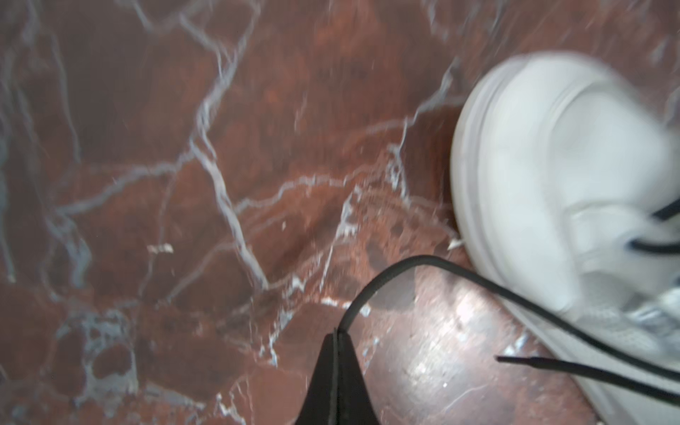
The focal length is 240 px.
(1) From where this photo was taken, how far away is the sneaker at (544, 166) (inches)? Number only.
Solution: 3.6
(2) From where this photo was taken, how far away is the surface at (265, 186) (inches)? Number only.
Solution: 5.1
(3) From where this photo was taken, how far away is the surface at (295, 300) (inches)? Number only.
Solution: 5.1
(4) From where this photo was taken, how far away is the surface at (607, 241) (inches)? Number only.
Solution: 3.5
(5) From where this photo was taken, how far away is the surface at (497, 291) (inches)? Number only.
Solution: 5.1
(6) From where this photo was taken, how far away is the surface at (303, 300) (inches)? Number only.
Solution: 5.1
